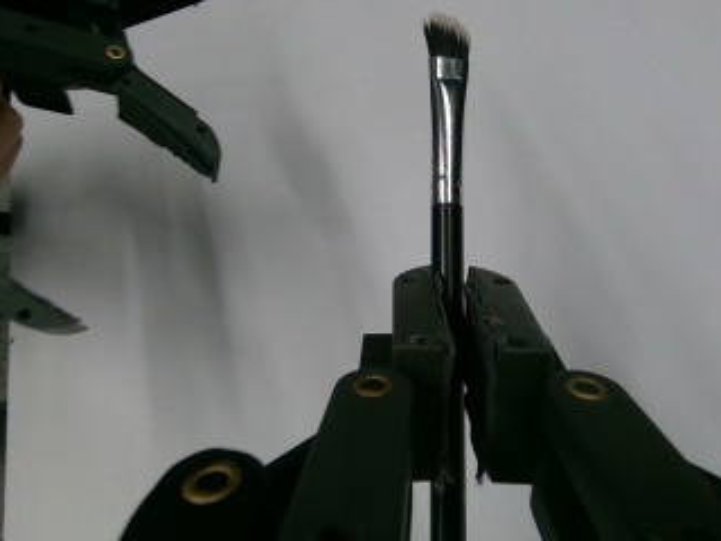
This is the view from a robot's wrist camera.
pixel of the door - not found
pixel of the black-handled brush - (444, 145)
spatial distance pixel (422, 424) to pixel (163, 66) - 32 cm
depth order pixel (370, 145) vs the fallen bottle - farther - not visible
